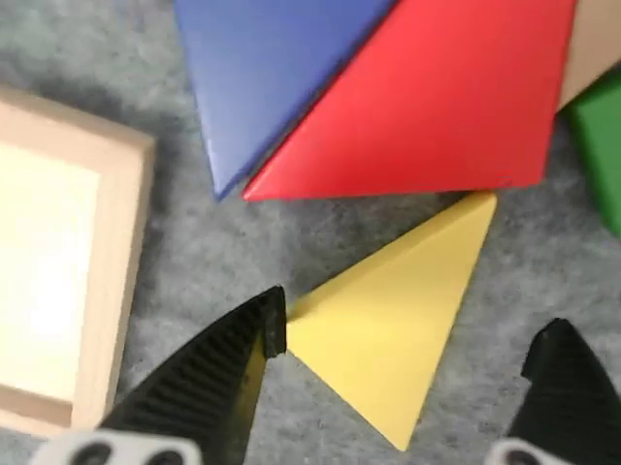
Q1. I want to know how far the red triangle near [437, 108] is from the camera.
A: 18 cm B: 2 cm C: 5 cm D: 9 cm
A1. D

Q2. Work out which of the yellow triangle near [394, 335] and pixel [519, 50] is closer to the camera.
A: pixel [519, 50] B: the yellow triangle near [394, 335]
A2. A

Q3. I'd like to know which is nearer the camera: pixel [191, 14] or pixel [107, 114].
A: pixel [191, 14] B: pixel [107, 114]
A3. A

